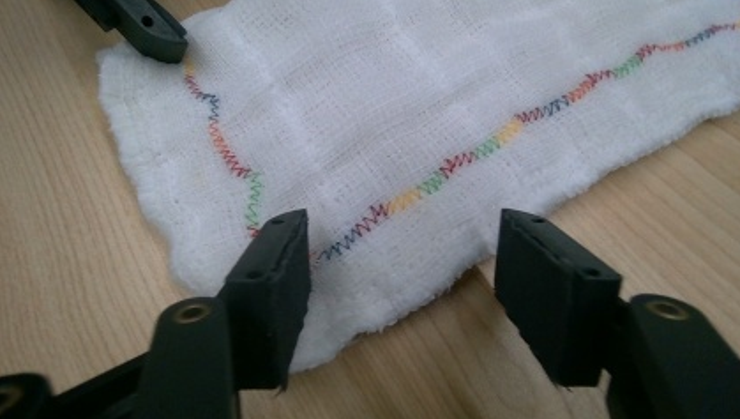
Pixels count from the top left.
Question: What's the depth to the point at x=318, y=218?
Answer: Approximately 11.4 centimetres.

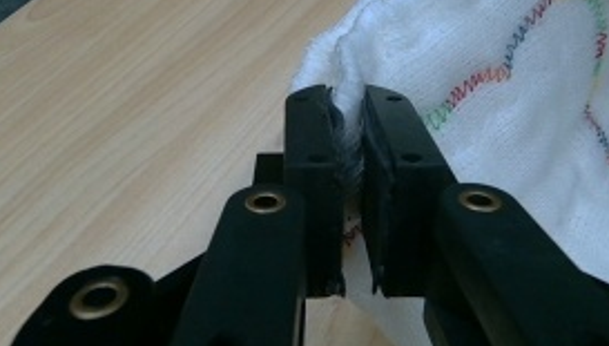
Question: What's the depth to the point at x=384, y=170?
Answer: Approximately 8.2 centimetres.

